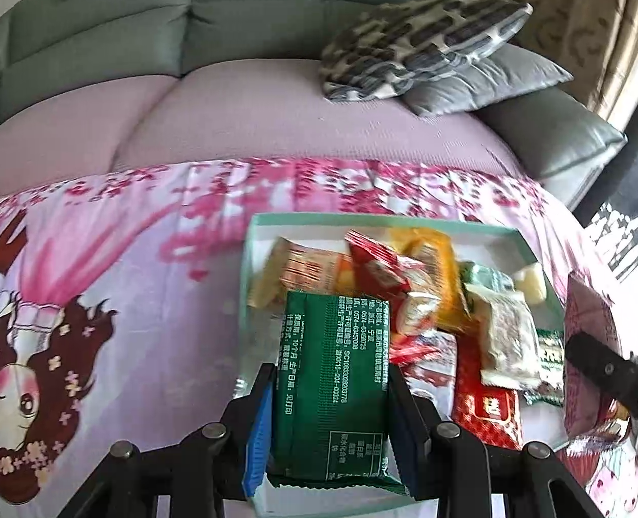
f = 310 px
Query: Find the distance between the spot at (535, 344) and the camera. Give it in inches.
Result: 7.7 in
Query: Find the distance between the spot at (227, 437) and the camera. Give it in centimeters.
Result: 7.1 cm
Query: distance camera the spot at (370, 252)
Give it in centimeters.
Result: 17.9 cm
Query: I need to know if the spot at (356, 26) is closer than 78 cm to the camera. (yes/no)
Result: yes
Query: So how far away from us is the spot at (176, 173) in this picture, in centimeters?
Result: 34.8 cm
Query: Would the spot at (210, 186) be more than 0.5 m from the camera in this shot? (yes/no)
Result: no
